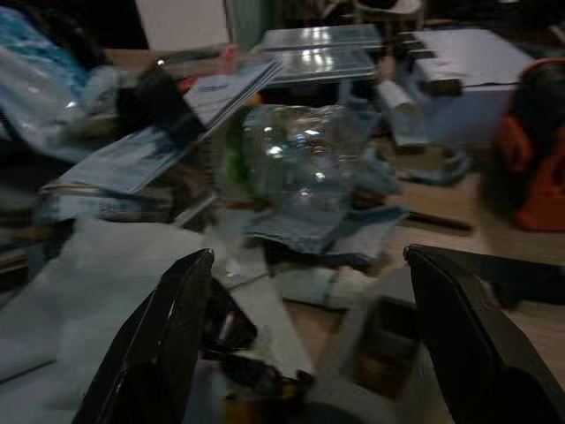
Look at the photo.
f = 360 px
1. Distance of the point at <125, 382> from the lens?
64 millimeters
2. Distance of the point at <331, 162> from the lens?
211 millimeters
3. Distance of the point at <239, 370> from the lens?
134 millimeters
